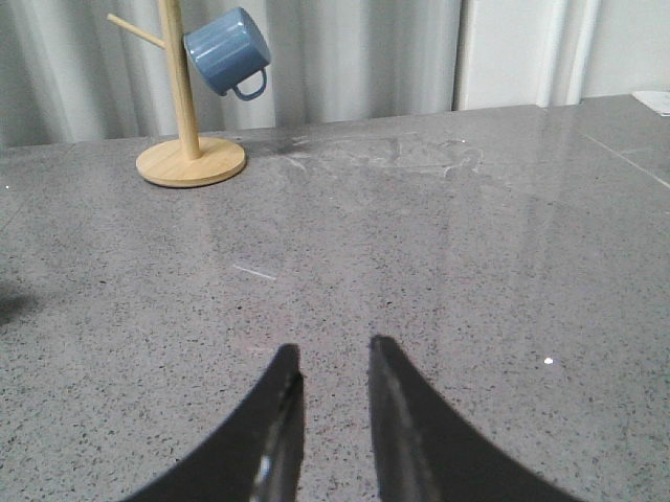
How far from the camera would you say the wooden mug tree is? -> About 612 mm
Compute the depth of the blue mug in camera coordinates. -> About 529 mm
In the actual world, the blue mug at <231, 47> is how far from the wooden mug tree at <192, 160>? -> About 147 mm
